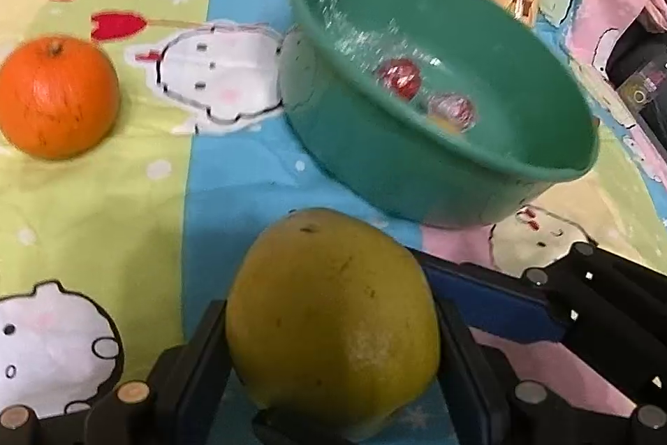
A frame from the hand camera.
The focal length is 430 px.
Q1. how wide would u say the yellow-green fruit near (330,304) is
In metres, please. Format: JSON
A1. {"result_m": 0.05}

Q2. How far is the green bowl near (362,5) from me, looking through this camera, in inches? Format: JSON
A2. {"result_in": 11}

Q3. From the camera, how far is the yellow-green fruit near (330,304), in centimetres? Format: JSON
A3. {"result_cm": 9}

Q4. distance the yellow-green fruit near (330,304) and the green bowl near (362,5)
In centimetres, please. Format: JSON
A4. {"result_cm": 26}

